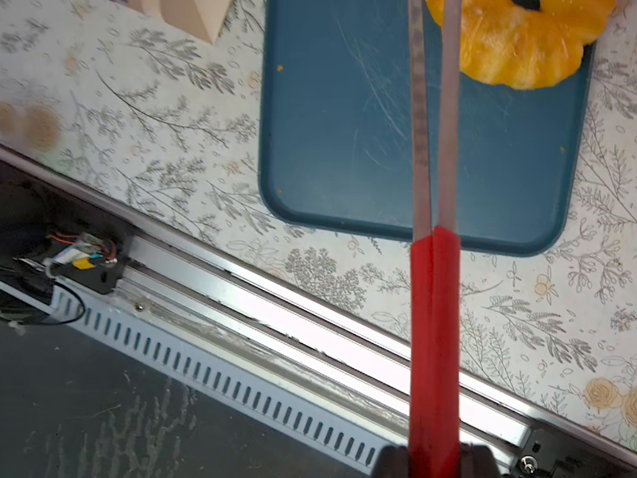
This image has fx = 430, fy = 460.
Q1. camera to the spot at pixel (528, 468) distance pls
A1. 36.6 cm from the camera.

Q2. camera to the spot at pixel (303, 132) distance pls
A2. 40.0 cm from the camera.

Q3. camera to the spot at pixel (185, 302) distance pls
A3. 47.1 cm from the camera.

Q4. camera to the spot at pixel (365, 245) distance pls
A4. 40.0 cm from the camera.

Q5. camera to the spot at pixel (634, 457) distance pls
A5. 33.7 cm from the camera.

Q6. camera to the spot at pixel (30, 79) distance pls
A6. 49.2 cm from the camera.

